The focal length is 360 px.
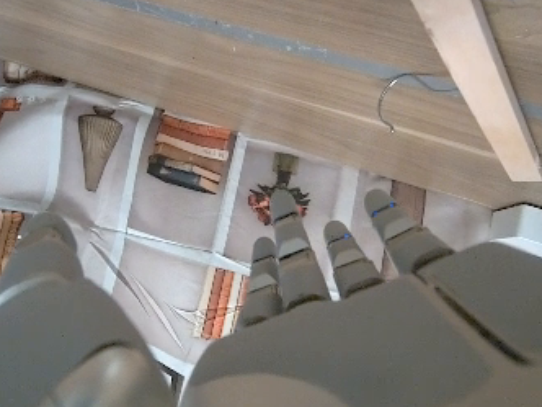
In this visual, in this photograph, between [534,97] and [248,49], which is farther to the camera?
[248,49]

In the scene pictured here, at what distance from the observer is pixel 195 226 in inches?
22.75

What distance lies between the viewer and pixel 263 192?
587 millimetres

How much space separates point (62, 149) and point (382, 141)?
521 mm

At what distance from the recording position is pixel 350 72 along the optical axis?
0.34 metres

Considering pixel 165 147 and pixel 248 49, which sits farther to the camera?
pixel 165 147

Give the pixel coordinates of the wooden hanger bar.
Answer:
(453, 38)

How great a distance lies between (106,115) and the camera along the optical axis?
0.60 metres

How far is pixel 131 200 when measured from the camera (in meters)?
0.59

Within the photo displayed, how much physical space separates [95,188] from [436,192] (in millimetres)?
551

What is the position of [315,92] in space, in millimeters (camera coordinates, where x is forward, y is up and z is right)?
(400, 110, 47)

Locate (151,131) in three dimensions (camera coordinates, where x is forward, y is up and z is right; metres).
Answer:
(0.602, 0.111, -0.204)

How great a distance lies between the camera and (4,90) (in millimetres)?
637

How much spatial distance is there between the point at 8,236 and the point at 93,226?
0.476 feet

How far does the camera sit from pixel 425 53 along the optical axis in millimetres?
292

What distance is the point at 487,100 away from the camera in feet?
0.94

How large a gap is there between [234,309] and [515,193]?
40.7 centimetres

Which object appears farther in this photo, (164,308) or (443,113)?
(164,308)
